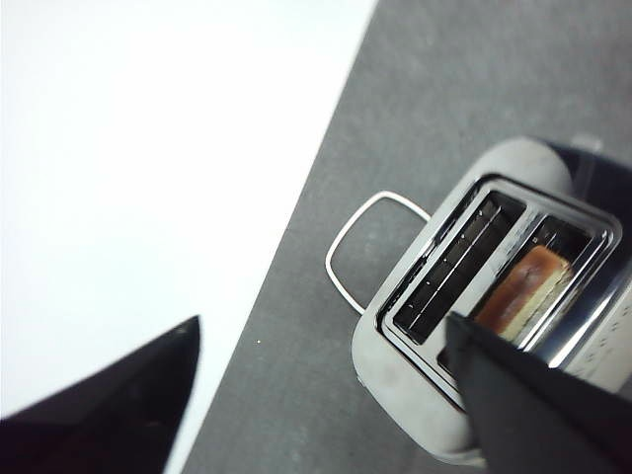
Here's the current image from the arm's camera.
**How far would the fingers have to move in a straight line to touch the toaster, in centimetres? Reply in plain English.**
28.5 cm away.

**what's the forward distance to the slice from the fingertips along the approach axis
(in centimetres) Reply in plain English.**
Something like 16.6 cm.

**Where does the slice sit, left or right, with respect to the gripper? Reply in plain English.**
My answer: right.

